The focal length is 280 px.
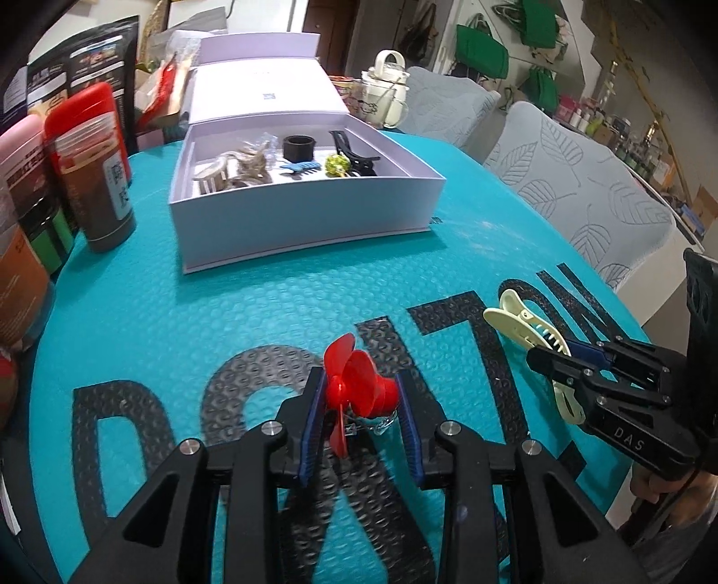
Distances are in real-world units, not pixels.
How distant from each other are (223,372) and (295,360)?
4.2 centimetres

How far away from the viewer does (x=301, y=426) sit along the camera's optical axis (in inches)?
3.12

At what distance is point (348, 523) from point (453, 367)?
0.111 m

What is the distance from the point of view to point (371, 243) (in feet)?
0.746

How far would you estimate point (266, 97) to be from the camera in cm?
28.9

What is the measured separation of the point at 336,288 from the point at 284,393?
82 millimetres

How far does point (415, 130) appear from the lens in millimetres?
767

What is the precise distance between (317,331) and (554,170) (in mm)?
580

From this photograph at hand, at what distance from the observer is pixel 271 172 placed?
0.280m

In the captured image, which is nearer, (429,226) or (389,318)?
(389,318)

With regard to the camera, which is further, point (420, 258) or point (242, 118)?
point (242, 118)

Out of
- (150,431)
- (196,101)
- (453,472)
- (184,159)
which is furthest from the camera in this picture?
(196,101)

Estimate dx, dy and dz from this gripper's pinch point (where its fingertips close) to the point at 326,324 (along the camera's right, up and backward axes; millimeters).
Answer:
(-19, 23, -38)

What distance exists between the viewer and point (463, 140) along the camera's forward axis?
632 millimetres

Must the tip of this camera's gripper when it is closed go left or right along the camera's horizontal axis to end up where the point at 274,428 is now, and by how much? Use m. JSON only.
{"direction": "left", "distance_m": 0.025}

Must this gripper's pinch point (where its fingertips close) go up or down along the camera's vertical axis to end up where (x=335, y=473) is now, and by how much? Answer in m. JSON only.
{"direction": "down", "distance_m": 0.046}

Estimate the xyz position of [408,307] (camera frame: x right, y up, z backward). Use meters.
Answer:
(0.036, -0.002, -0.189)

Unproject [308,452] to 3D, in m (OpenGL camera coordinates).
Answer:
(-0.014, -0.043, -0.072)

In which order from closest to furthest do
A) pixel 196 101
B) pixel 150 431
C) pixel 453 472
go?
1. pixel 453 472
2. pixel 150 431
3. pixel 196 101

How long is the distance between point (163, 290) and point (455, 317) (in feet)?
0.690

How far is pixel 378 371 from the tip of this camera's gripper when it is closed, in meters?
0.027

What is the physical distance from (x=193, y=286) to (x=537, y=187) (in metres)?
0.607

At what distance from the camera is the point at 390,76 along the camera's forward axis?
0.442 m

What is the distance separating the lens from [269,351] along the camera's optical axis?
149mm

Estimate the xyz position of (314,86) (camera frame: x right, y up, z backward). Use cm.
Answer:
(-6.6, 33.9, -32.7)

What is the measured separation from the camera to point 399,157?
265 mm

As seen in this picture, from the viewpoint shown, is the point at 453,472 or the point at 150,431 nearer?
the point at 453,472
